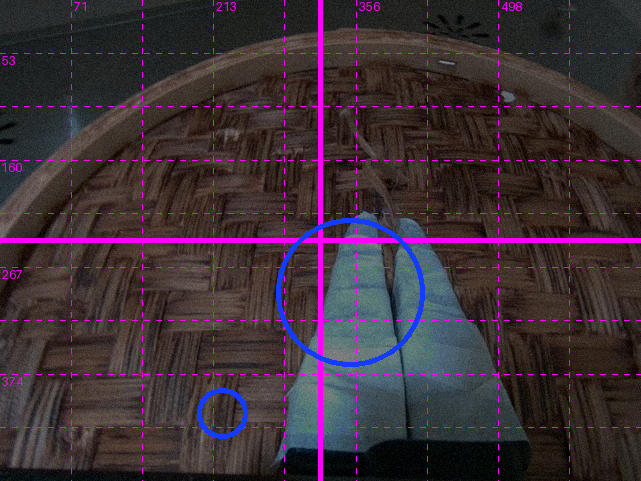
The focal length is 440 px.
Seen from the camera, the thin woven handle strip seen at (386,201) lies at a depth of 15 cm.
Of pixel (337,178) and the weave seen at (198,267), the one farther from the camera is pixel (337,178).
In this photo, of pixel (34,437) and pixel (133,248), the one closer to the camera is pixel (34,437).
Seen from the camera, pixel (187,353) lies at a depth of 13 cm.
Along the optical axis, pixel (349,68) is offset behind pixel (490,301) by 8 cm.
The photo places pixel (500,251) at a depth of 15 cm.
